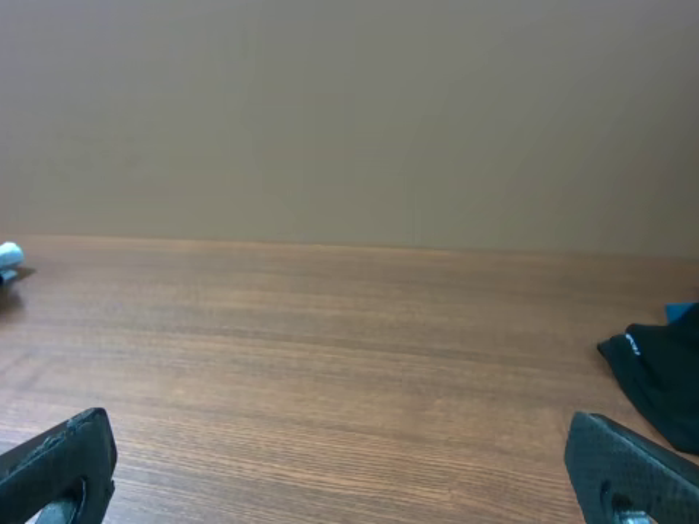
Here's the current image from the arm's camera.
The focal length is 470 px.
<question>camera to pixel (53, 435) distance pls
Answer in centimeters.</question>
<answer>Depth: 7.7 cm.</answer>
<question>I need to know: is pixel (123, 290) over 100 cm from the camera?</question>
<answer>no</answer>
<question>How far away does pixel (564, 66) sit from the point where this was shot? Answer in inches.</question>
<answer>Close to 19.5 in.</answer>
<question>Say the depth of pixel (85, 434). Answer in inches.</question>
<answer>Around 3.3 in.</answer>
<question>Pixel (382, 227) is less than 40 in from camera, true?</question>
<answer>yes</answer>
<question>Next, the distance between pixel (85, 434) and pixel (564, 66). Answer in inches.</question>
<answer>Close to 21.6 in.</answer>
